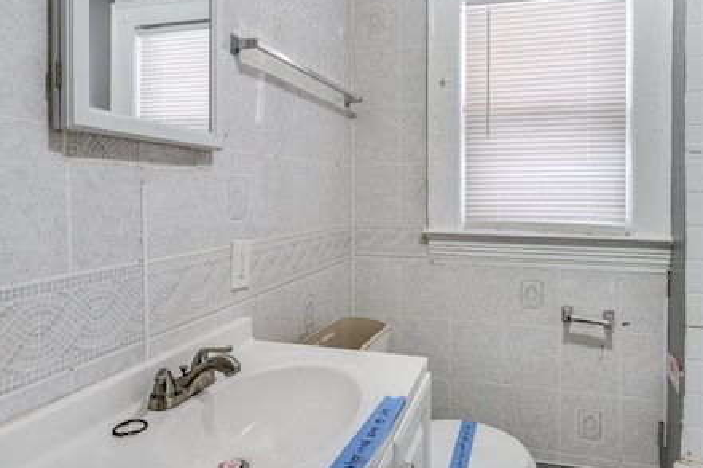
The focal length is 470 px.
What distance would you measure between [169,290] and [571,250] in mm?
1332

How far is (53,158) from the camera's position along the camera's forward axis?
0.77 m

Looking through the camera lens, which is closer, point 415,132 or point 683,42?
point 683,42

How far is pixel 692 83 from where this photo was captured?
134cm

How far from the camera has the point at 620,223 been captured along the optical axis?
5.18ft

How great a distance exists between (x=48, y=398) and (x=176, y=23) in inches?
28.6

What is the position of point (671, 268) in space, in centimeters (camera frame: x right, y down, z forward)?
(110, 12, 151)

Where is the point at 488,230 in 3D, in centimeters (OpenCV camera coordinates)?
(53, -2, 176)

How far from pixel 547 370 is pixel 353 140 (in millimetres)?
1172

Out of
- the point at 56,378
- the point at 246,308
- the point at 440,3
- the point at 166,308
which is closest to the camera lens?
the point at 56,378

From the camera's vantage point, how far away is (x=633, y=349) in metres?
1.60

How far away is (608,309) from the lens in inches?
63.7

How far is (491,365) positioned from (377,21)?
57.0 inches

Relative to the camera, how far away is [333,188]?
1.76 meters

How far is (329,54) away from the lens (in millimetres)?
1694

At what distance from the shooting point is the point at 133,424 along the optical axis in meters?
0.85

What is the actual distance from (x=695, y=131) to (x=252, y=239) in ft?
4.54

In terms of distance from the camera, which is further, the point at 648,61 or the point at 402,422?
the point at 648,61

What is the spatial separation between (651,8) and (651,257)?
2.84 feet

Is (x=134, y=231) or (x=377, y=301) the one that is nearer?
(x=134, y=231)

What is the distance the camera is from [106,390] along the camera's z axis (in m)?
0.86

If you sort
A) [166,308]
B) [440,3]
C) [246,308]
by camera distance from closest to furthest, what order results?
[166,308] < [246,308] < [440,3]

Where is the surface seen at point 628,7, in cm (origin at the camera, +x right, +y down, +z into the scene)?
(98, -80, 151)
